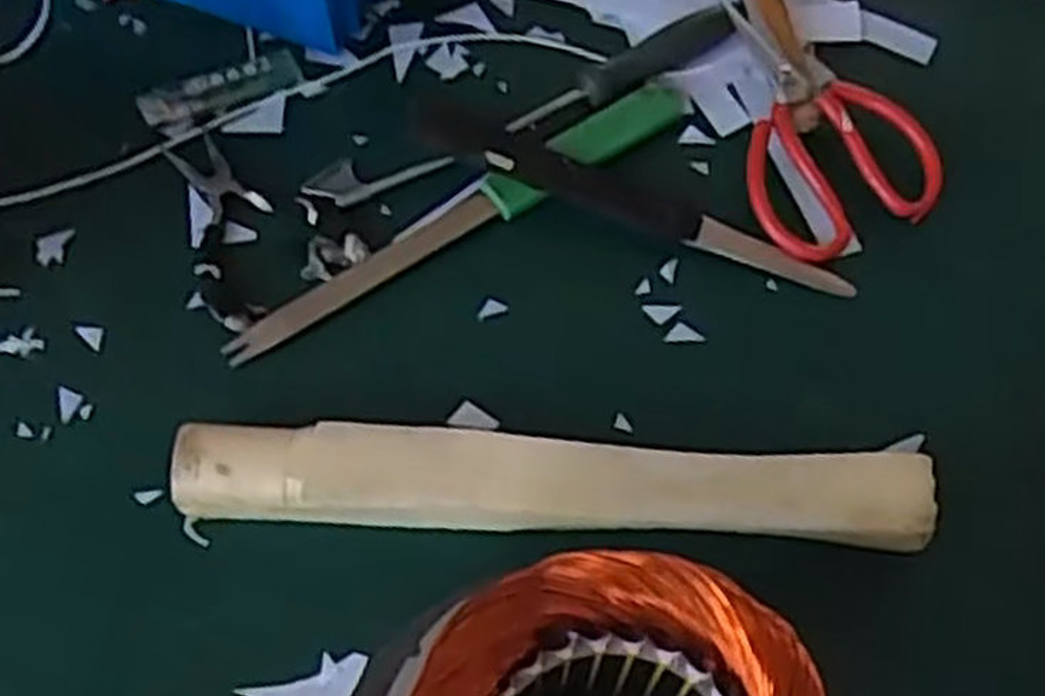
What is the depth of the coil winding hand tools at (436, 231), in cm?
56.2
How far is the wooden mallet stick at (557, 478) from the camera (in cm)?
49.7
